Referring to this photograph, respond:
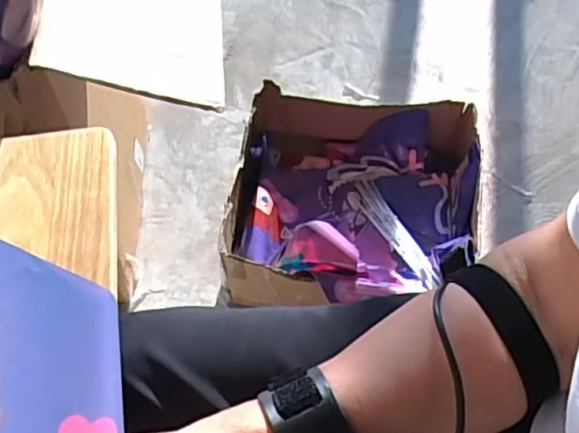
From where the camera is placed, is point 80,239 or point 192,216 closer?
point 80,239

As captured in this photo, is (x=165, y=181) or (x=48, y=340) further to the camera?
(x=165, y=181)

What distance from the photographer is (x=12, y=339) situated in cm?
42.7

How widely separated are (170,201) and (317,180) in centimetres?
27.7

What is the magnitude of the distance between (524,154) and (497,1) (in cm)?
43.3

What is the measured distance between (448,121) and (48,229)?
741mm

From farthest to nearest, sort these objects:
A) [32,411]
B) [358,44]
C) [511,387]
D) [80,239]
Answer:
[358,44] → [80,239] → [32,411] → [511,387]

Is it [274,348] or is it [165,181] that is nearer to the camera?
[274,348]

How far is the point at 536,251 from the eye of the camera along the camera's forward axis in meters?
0.31

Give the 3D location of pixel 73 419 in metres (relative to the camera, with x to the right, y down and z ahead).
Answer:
(-0.144, 0.136, 0.397)

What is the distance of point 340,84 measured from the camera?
125.4 cm

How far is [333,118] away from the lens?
1.07 m

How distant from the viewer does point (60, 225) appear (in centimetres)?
47.8

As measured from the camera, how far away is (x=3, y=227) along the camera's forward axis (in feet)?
1.57

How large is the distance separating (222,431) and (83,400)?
0.534 feet

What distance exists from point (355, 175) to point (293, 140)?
137mm

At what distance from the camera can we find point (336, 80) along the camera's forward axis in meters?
1.24

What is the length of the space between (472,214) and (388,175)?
0.23m

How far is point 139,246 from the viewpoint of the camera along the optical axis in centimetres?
104.4

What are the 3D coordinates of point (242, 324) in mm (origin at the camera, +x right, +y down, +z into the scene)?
(-35, 80, 441)

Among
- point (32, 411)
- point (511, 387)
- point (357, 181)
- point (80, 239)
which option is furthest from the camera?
point (357, 181)

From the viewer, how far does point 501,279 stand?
320 mm

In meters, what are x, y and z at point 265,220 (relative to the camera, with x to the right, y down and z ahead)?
(-0.039, 0.007, 0.973)
